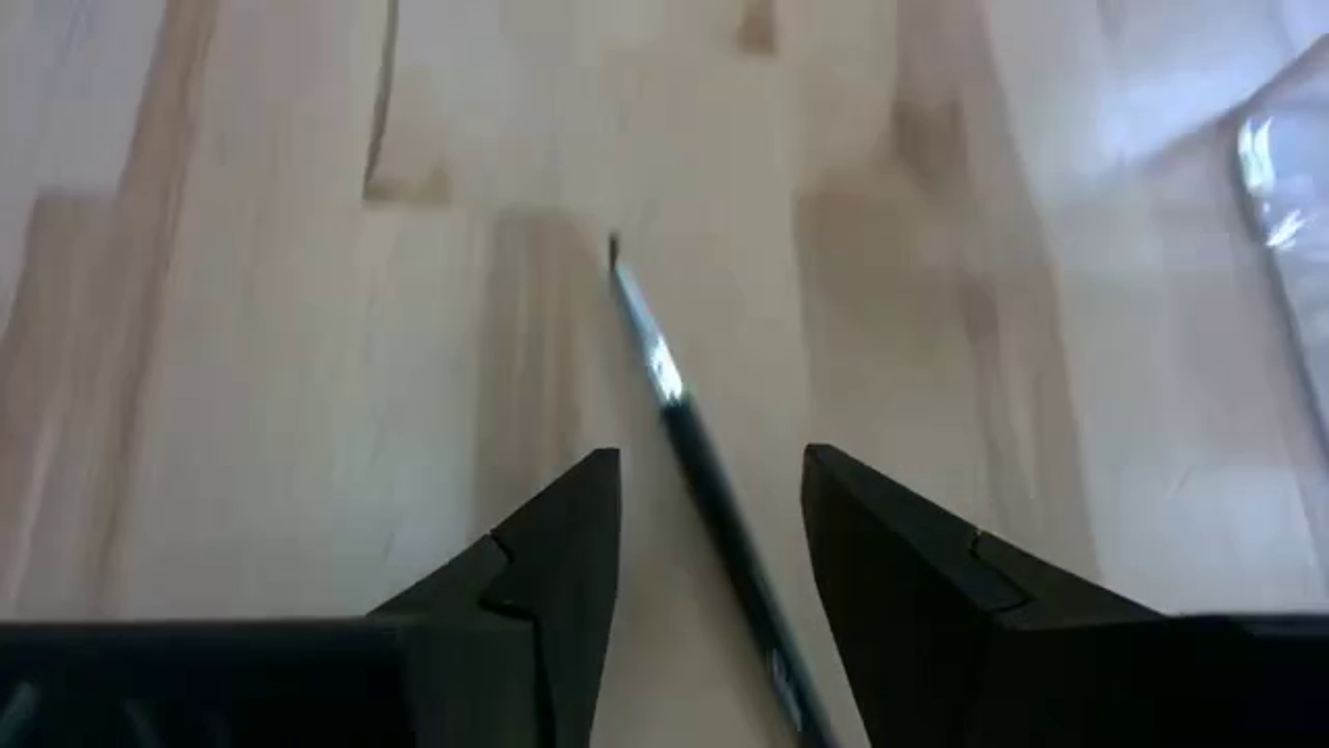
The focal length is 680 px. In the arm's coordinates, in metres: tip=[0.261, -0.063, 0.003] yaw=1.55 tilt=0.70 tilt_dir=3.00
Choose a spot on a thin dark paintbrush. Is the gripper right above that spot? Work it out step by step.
Thin dark paintbrush: pixel (696, 468)
Spot straight below the gripper: (708, 503)
Error right in the image ≈ -0.002 m
Error up in the image ≈ 0.006 m
Image right, in the arm's axes = (cos(yaw), sin(yaw)) = (cos(1.55), sin(1.55)) = (0.021, 1.000)
Image up, in the arm's axes = (-sin(yaw), cos(yaw)) = (-1.000, 0.021)
Move = error right × image right + error up × image up = -0.002 × (0.021, 1.000) + 0.006 × (-1.000, 0.021) = (-0.006, -0.002) m
Goal = tip + move = (0.261, -0.063) + (-0.006, -0.002) = (0.255, -0.065) m
Distance to move = √((-0.006)² + (-0.002)²) = 0.006 m
Lined up (within 0.02 m)? 0.006 < 0.02, so yes
